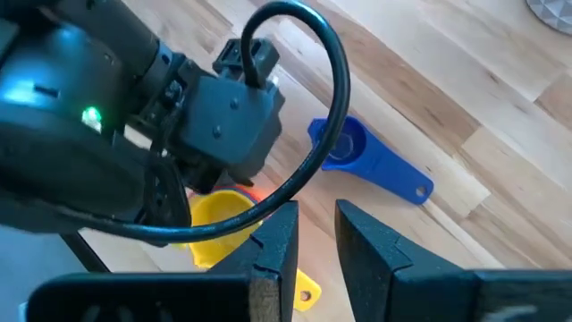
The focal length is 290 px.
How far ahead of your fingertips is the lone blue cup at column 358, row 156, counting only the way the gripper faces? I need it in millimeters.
169 millimeters more.
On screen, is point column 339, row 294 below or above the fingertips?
Point column 339, row 294 appears below the fingertips in the picture.
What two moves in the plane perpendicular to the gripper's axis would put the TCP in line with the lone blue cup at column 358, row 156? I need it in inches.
Shift 2.1 inches to the right and 1.5 inches down.
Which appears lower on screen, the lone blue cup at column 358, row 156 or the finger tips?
The finger tips are lower in the image.
